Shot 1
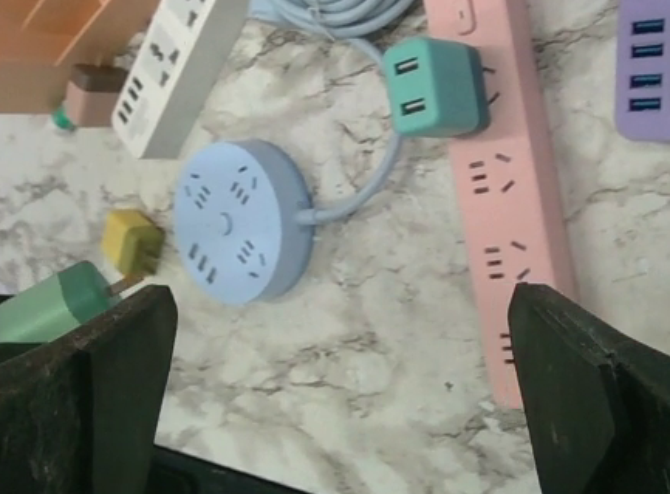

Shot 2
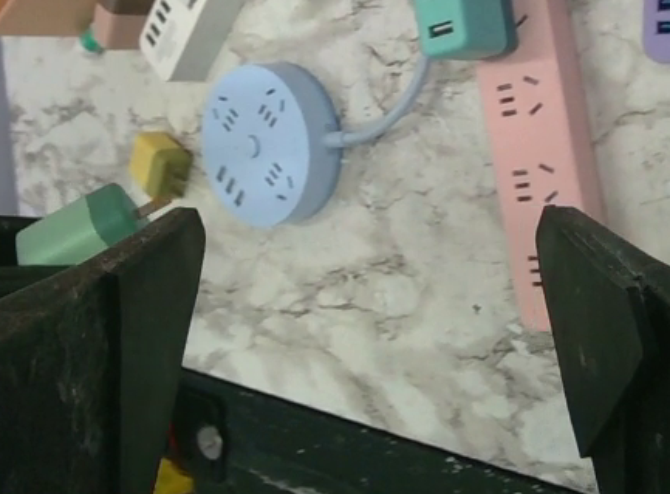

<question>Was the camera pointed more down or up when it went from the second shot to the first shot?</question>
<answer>up</answer>
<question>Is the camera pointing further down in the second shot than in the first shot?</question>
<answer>yes</answer>
